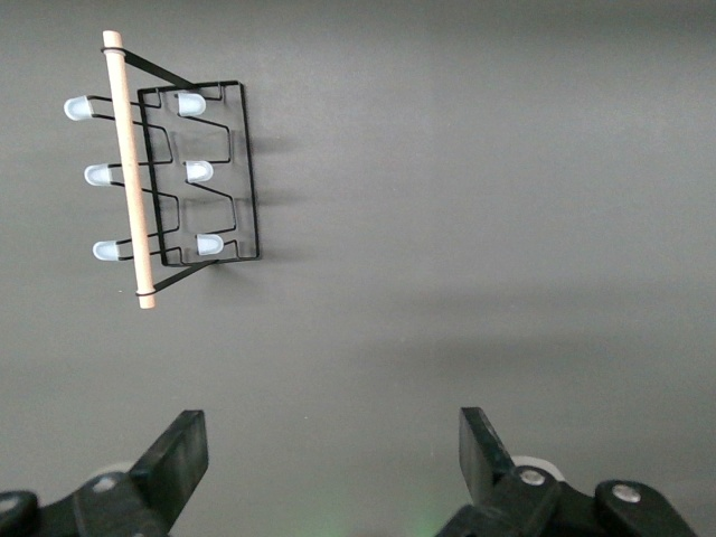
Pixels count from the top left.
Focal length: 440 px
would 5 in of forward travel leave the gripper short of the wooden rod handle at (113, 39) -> yes
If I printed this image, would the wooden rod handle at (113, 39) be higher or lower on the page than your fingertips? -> Higher
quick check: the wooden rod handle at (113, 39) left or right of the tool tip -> Left!
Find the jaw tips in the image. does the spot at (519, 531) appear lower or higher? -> Lower
